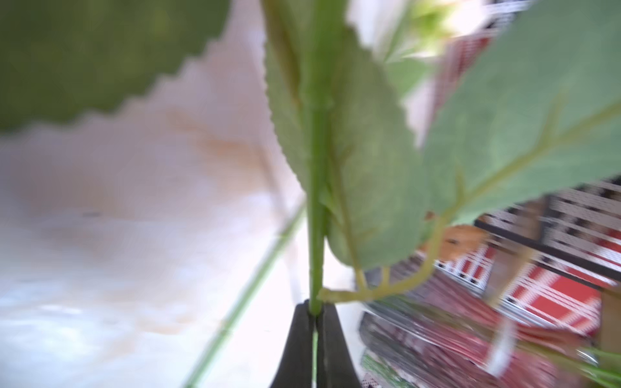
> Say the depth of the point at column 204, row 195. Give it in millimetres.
113 mm
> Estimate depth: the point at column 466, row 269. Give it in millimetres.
721 mm
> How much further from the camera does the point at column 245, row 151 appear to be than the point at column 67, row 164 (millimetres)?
50 mm
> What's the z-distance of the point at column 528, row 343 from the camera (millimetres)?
218 mm
